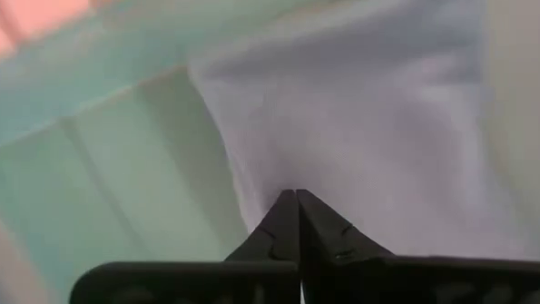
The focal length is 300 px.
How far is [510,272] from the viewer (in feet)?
0.117

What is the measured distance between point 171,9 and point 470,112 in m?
0.125

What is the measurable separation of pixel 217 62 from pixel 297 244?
0.082 meters

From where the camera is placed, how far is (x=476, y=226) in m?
0.130

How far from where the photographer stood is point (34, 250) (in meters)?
0.155

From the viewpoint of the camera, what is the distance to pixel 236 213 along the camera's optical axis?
5.44 inches

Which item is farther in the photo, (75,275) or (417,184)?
(75,275)

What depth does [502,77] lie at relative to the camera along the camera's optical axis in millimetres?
113

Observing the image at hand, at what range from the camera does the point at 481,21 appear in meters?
0.108

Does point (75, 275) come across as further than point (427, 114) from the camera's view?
Yes

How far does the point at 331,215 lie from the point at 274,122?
52mm

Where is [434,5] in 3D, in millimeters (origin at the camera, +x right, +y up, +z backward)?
(59, 52, -105)

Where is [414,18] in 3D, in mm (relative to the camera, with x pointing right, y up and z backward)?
(52, 48, -107)

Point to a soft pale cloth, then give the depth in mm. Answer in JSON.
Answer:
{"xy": [381, 122], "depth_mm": 120}

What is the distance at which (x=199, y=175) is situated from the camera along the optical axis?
13.4 cm

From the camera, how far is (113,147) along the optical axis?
13.4 cm

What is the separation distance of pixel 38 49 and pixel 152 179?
7.4 centimetres
